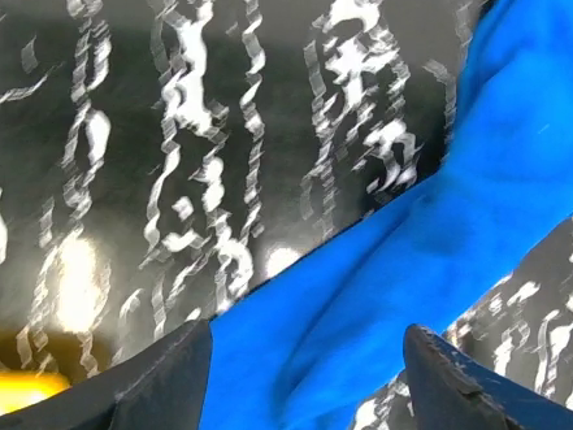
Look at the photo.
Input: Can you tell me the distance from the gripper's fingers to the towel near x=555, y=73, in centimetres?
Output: I'd put it at 27.2 centimeters.
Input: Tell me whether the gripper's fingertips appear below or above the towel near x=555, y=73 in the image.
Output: In the image, the gripper's fingertips are below the towel near x=555, y=73.
